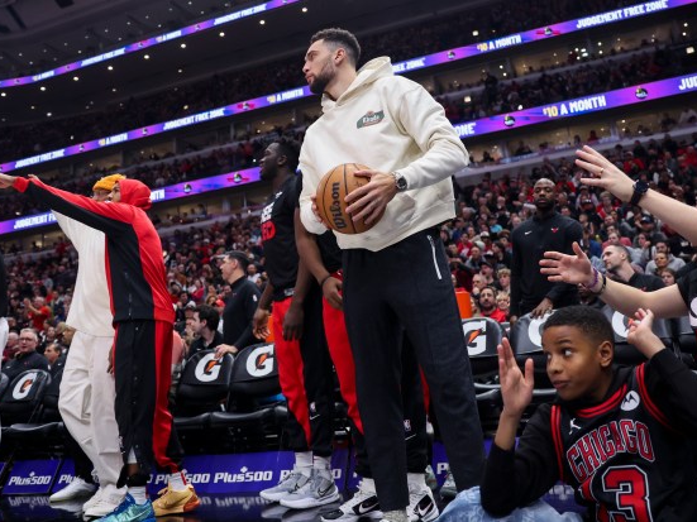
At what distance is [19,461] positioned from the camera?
5.38 meters

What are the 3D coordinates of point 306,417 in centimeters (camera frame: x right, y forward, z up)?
(-23, 362, -88)

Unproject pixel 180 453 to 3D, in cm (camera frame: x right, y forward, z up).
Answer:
(-102, 390, -116)

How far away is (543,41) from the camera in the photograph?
2486cm

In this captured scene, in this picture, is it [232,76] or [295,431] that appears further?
[232,76]

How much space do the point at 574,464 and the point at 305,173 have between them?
1.65 m

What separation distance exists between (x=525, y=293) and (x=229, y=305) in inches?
93.5

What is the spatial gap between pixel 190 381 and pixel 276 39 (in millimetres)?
26622

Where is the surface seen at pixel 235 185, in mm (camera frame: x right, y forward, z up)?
(-4564, 26125, 3078)

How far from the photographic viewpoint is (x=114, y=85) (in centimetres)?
3149

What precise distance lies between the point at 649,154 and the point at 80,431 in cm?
1712

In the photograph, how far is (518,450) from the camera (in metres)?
2.09

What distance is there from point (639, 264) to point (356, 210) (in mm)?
7483

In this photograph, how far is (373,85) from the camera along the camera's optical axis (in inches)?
108

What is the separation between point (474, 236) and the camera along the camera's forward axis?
1369 centimetres

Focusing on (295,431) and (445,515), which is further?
(295,431)

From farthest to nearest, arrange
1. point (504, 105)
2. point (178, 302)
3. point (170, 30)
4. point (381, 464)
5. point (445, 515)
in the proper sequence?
point (170, 30) > point (504, 105) > point (178, 302) > point (381, 464) > point (445, 515)

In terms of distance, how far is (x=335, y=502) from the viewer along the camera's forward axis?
3.48m

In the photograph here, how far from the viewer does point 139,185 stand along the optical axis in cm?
424

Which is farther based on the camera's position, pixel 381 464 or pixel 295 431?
pixel 295 431

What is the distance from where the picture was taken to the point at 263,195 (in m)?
27.8

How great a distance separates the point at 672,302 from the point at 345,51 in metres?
1.78

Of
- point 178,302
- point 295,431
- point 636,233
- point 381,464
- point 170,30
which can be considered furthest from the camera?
point 170,30
